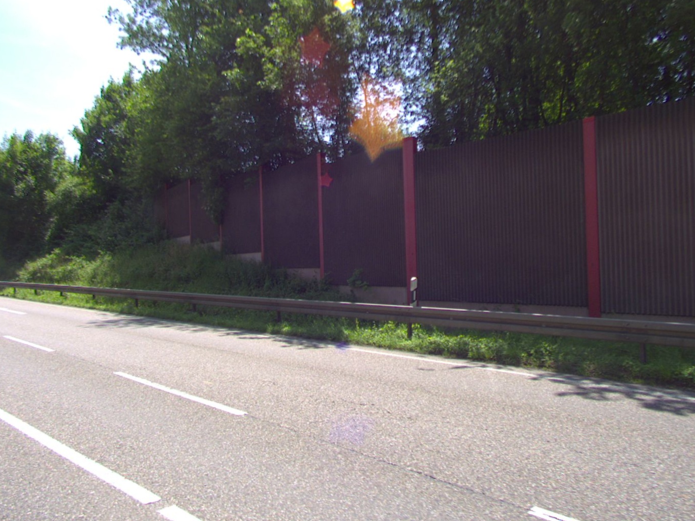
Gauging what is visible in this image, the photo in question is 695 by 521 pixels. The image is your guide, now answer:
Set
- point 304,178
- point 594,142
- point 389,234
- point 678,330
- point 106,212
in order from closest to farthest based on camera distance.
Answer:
1. point 678,330
2. point 594,142
3. point 389,234
4. point 304,178
5. point 106,212

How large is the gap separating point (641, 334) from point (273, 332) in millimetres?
7390

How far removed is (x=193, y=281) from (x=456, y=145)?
12404 millimetres

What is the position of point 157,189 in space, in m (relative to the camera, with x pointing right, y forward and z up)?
(-10.55, 27.72, 3.85)

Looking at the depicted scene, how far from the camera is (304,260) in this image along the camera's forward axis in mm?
16072

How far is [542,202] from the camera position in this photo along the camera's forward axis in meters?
10.0

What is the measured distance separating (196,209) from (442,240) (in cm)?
1566

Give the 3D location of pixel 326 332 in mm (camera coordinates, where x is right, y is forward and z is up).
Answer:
(-456, 10754, -1492)

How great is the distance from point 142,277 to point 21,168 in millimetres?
23149

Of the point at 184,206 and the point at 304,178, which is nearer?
the point at 304,178

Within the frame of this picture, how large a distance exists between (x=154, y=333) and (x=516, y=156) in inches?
339

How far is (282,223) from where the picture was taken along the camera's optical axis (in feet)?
56.4

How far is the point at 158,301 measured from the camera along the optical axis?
1875cm

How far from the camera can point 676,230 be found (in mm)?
8590

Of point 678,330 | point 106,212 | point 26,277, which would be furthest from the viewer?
point 106,212

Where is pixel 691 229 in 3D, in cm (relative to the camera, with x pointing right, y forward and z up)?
(559, 848, 49)

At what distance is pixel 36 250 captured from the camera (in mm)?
37714

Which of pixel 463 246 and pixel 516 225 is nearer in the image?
pixel 516 225

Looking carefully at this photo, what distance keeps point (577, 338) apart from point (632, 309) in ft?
5.04

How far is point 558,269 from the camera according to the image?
9.92m

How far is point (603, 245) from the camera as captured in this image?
9358 mm

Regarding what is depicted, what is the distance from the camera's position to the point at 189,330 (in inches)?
468

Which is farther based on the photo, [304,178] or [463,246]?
[304,178]
